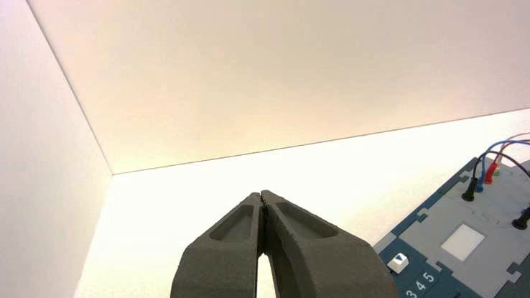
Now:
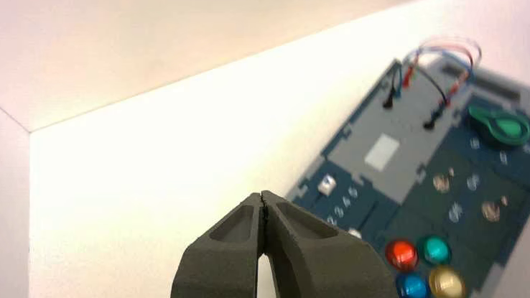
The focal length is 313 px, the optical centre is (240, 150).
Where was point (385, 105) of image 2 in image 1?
[465, 197]
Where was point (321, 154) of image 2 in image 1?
[392, 232]
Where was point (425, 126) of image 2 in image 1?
[515, 224]
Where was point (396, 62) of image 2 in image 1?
[475, 158]
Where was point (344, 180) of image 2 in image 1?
[418, 262]
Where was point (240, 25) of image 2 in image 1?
[317, 111]
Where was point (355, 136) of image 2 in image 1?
[431, 221]
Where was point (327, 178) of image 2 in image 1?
[398, 256]
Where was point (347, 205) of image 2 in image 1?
[421, 289]
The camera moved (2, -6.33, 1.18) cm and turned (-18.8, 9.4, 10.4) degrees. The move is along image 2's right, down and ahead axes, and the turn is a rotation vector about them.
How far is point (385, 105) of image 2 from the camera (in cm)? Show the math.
Same point in image 1: (465, 197)
Lens distortion: small
Corrected for the turn = (465, 197) rotated by (18.8, -9.4, -10.4) degrees = (394, 60)
Parallax in y = 60 - 105 = -45 px
Pixels from centre = 60 - 150 = -90 px
Depth = (focal length × move down - pixels from centre × move ahead) / parallax = (313 × (-6.33) - (-90) × 1.18) / (-45) = (-1981.29 - (-106.2)) / (-45) = -1875.09 / (-45) = 41.7 cm
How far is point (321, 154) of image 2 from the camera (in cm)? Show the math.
Same point in image 1: (392, 232)
Lens distortion: small
Corrected for the turn = (392, 232) rotated by (18.8, -9.4, -10.4) degrees = (333, 104)
Parallax in y = 104 - 154 = -50 px
Pixels from centre = 104 - 150 = -46 px
Depth = (focal length × move down - pixels from centre × move ahead) / parallax = (313 × (-6.33) - (-46) × 1.18) / (-50) = (-1981.29 - (-54.28)) / (-50) = -1927.01 / (-50) = 38.5 cm
